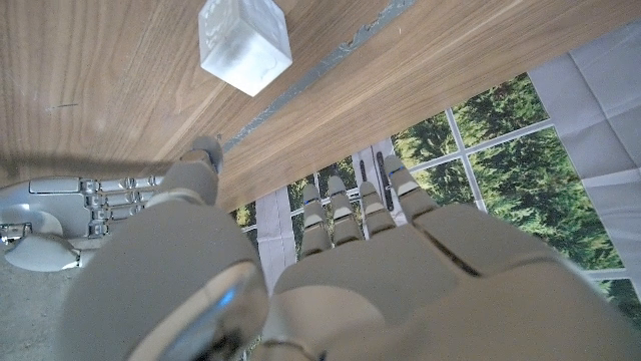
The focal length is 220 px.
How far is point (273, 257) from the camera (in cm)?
68.6
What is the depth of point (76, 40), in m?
0.196
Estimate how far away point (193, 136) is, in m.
0.361
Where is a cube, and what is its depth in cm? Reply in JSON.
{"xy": [245, 53], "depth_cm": 17.6}
